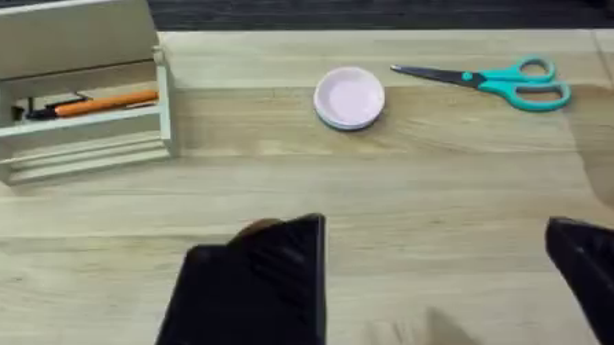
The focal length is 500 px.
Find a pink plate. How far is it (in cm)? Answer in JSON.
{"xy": [349, 92], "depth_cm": 58.6}
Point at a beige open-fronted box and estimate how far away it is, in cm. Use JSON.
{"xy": [57, 48], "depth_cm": 52.6}
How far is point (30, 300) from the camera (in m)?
0.486
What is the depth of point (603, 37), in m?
0.637
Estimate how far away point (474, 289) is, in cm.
49.5
